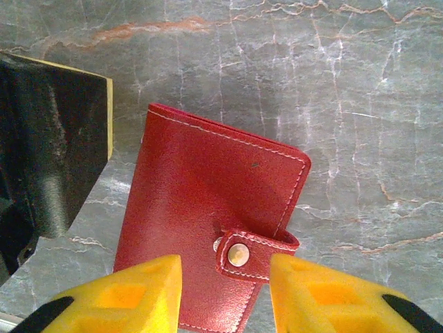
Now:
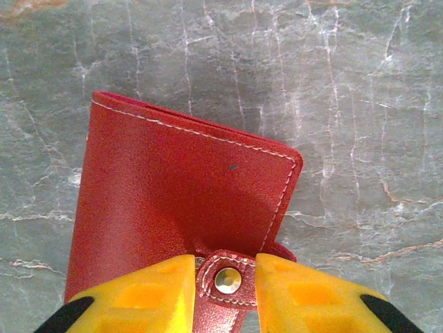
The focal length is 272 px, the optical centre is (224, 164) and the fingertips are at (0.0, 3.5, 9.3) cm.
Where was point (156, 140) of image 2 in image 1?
[196, 142]
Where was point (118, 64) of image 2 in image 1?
[167, 82]
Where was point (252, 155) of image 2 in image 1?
[271, 156]
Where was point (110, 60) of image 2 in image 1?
[161, 78]
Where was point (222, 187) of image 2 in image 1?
[244, 181]
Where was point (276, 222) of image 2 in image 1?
[288, 212]
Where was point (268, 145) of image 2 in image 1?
[283, 149]
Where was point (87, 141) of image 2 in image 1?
[141, 142]
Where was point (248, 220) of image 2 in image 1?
[264, 208]
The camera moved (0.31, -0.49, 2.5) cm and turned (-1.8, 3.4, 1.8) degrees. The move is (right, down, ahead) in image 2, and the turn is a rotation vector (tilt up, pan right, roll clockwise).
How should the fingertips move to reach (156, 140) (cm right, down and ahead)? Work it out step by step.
Same point in image 1: (196, 142)
Lens distortion: small
With the camera's turn undone = (196, 142) rotated by (1.8, -3.4, -1.8) degrees = (179, 134)
Shift in x = 179 − 156 = 23 px
Pixels from centre = 179 − 224 = -45 px
Depth = (focal length × move right − pixels from centre × move ahead) ÷ shift = (272 × 0.31 − (-45) × 2.5) ÷ 23 = (84.32 − (-112.5)) ÷ 23 = 196.82 ÷ 23 = 8.6 cm
Right of the camera = (x − centre x) × depth ÷ focal length = (156 − 224) × 8.6 ÷ 272 = -2.1 cm
Down from the camera = (y − centre y) × depth ÷ focal length = (140 − 164) × 8.6 ÷ 272 = -0.8 cm
From the fingertips = (right, down, depth) − fingertips = (-2.1, -0.8, 8.6) − (0.0, 3.5, 9.3) = (-2.1, -4.3, -0.7) cm
Would closing now pinch that exact spot? no
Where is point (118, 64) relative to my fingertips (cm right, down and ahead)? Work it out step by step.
Same point in image 1: (167, 82)
Lens distortion: small
With the camera's turn undone = (167, 82) rotated by (1.8, -3.4, -1.8) degrees = (146, 73)
Shift in x = 146 − 118 = 28 px
Pixels from centre = 146 − 224 = -78 px
Depth = (focal length × move right − pixels from centre × move ahead) ÷ shift = (272 × 0.31 − (-78) × 2.5) ÷ 28 = (84.32 − (-195)) ÷ 28 = 279.32 ÷ 28 = 10.0 cm
Right of the camera = (x − centre x) × depth ÷ focal length = (118 − 224) × 10.0 ÷ 272 = -3.9 cm
Down from the camera = (y − centre y) × depth ÷ focal length = (64 − 164) × 10.0 ÷ 272 = -3.7 cm
From the fingertips = (right, down, depth) − fingertips = (-3.9, -3.7, 10.0) − (0.0, 3.5, 9.3) = (-3.9, -7.2, 0.7) cm
Would closing now pinch that exact spot? no
